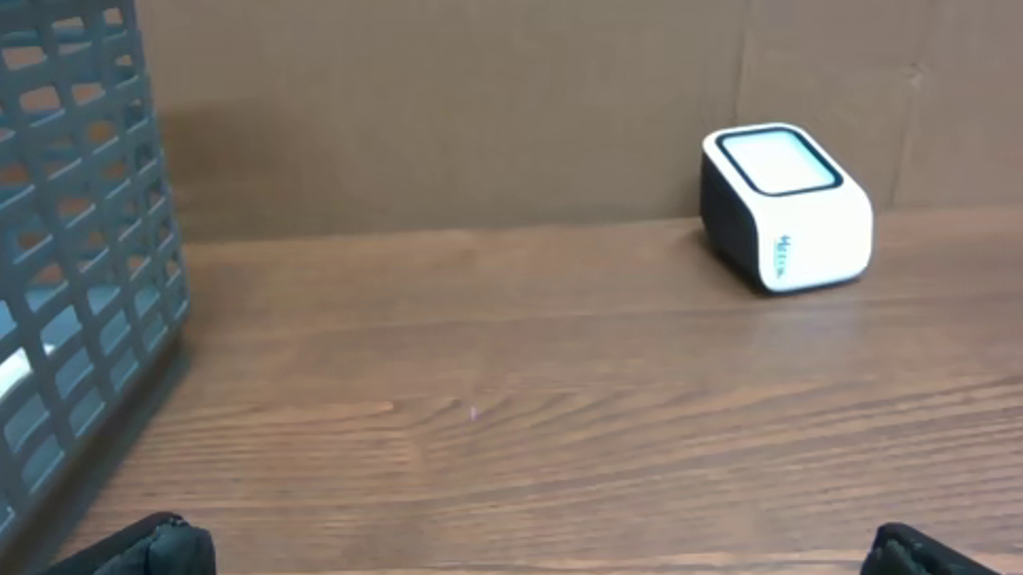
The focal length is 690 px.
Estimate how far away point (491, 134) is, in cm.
59.6
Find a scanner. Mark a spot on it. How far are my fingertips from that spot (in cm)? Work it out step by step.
Where the fingertips would meet: pixel (524, 553), depth ≈ 9.5 cm
Scanner: pixel (783, 208), depth ≈ 46.4 cm
Forward = object depth - fingertip depth = 46.4 - 9.5 = 36.9 cm
Right of the fingertips ≈ 17.1 cm
Down from the fingertips ≈ -10.3 cm
Distance = √(forward² + right² + down²) = √(36.9² + 17.1² + (-10.3)²) = 42.0 cm
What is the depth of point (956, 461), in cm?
33.6
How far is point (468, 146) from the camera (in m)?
0.602
